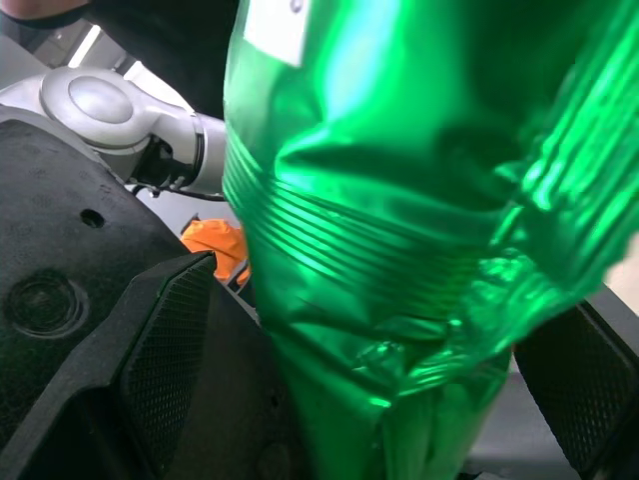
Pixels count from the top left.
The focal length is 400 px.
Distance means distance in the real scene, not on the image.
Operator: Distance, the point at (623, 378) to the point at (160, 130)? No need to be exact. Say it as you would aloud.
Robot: Twenty-nine centimetres
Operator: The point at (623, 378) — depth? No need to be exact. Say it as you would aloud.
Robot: Six centimetres
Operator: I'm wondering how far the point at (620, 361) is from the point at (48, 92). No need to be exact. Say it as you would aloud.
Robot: Twenty-eight centimetres
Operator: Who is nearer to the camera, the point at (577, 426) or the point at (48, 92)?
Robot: The point at (577, 426)
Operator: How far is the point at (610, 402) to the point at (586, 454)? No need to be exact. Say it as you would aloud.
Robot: One centimetre
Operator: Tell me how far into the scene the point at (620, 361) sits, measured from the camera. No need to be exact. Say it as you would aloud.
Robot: Six centimetres
